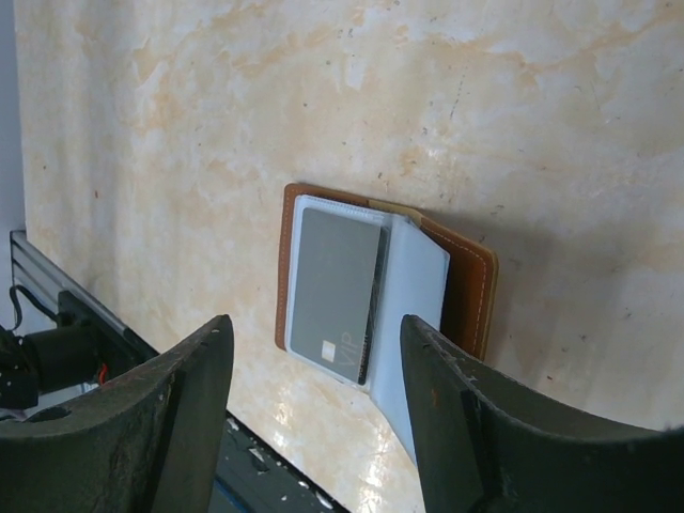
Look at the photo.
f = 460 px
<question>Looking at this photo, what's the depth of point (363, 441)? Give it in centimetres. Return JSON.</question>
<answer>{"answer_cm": 26.1}</answer>
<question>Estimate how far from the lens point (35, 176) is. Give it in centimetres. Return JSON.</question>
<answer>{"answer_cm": 56.7}</answer>
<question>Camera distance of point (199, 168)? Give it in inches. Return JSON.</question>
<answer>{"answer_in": 13.1}</answer>
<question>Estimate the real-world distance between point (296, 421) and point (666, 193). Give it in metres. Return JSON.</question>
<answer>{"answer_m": 0.236}</answer>
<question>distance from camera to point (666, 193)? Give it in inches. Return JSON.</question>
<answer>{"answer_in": 6.2}</answer>
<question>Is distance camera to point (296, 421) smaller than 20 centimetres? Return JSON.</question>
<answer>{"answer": false}</answer>
